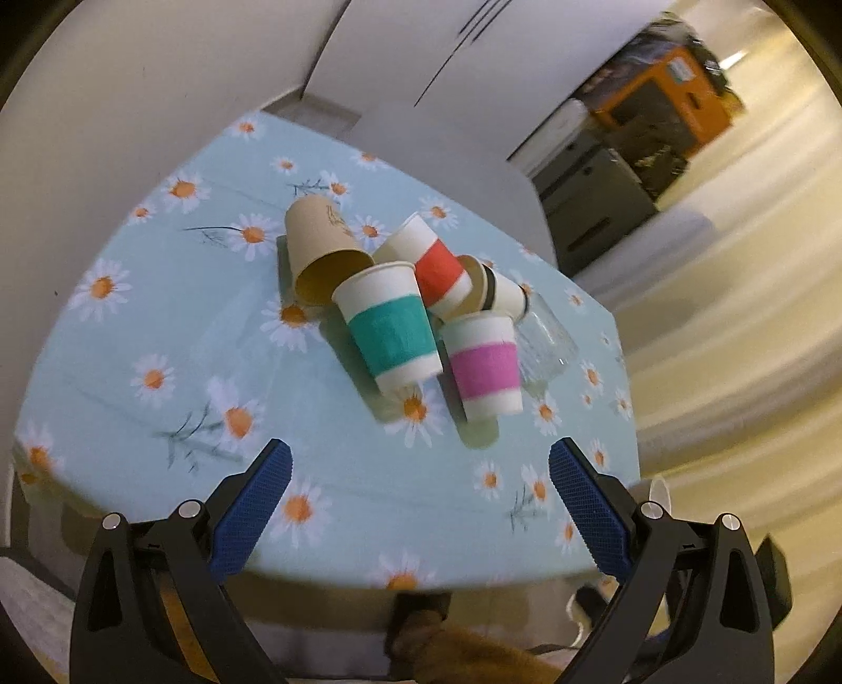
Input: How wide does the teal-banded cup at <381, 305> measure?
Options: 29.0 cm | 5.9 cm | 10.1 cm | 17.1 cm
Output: 5.9 cm
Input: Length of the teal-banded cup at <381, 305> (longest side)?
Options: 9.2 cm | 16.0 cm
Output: 9.2 cm
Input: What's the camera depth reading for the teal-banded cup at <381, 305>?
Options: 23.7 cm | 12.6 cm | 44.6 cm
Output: 23.7 cm
